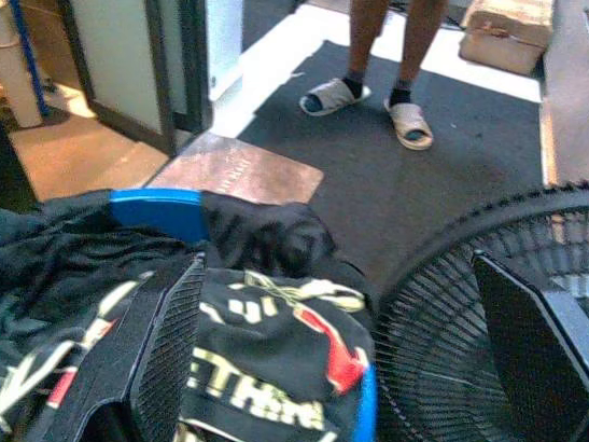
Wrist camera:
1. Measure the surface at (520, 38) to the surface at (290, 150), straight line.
roughly 97.7 centimeters
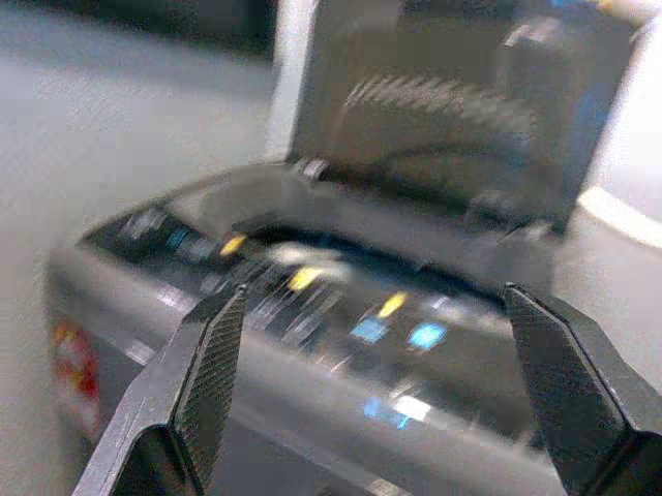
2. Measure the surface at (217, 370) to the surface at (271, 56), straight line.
roughly 81.3 centimeters
